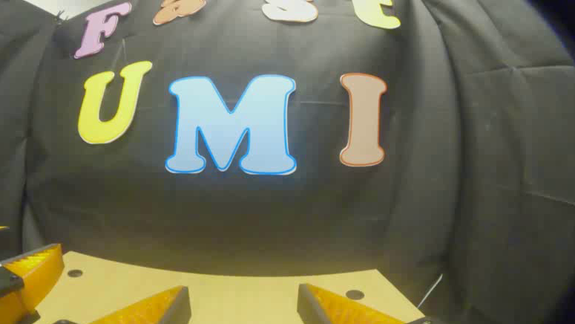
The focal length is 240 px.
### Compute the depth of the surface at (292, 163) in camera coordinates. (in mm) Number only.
668

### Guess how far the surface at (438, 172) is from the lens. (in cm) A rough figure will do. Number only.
69

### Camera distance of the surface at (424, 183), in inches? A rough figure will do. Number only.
28

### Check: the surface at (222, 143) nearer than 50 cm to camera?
no

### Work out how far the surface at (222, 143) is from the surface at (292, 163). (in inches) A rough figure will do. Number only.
8

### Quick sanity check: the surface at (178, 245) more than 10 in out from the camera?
yes

